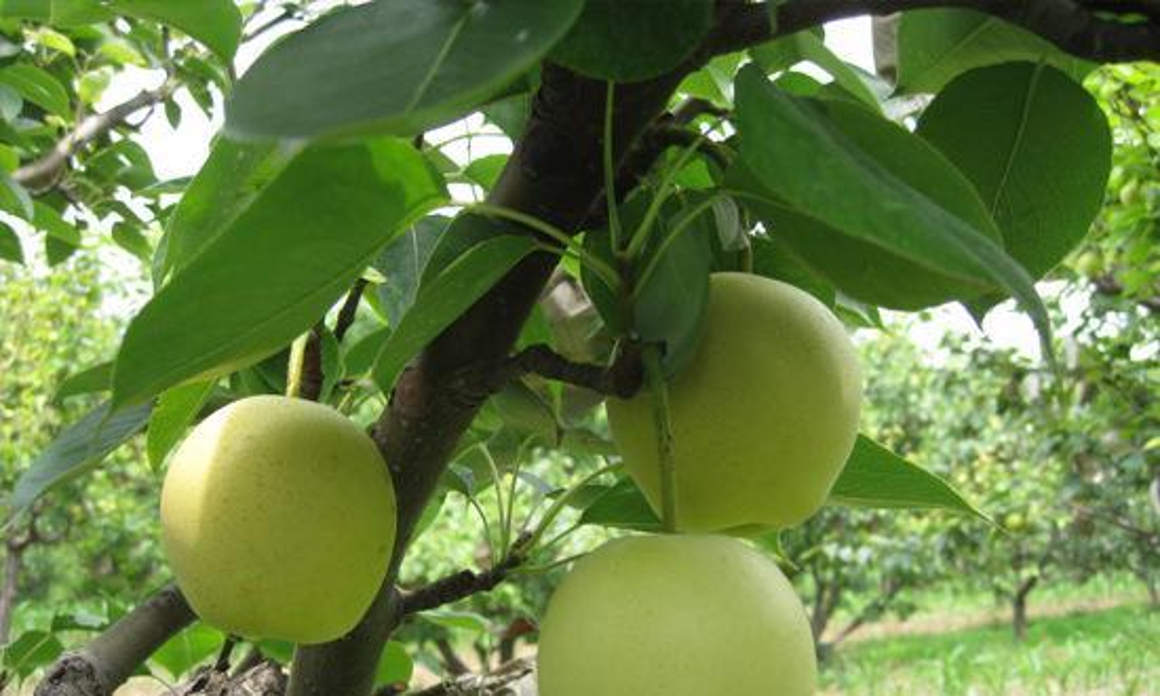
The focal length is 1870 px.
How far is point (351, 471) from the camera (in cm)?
55.9
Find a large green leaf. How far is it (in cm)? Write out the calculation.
Location: (275, 266)
Edge pixels: (114, 393), (414, 152)
Size in pixels = √((414 - 114)² + (393 - 152)²) = 385 px
Physical size ≈ 9.8 cm
Distance from the camera = focal length · physical size / size in pixels = 1870 · 9.8 / 385 = 47.6 cm
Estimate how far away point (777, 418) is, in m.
0.55
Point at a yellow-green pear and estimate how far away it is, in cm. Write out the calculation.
Location: (751, 412)
Edge pixels: (684, 530), (815, 300)
Size in pixels = √((815 - 684)² + (530 - 300)²) = 265 px
Physical size ≈ 7.8 cm
Distance from the camera = focal length · physical size / size in pixels = 1870 · 7.8 / 265 = 55.0 cm
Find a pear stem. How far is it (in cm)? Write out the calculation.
Location: (663, 435)
Edge pixels: (652, 344), (671, 532)
Size in pixels = √((671 - 652)² + (532 - 344)²) = 189 px
Physical size ≈ 5.3 cm
Distance from the camera = focal length · physical size / size in pixels = 1870 · 5.3 / 189 = 52.4 cm
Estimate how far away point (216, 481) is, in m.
0.56
